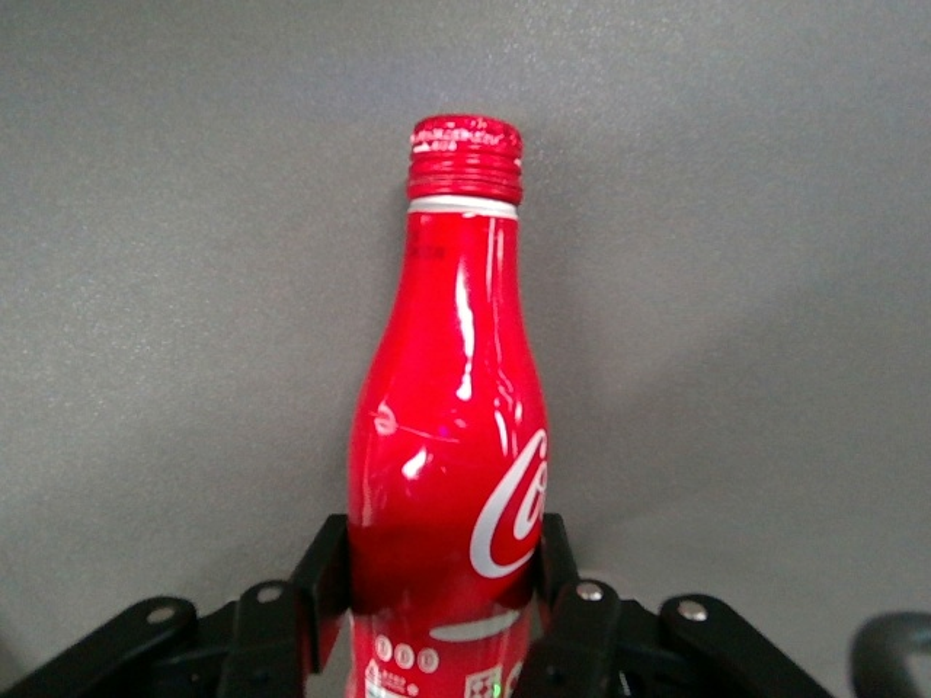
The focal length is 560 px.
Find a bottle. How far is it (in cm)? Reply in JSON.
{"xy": [451, 439], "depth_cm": 11.7}
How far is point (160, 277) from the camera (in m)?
0.16
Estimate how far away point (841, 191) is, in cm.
16.5
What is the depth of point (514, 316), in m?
0.13
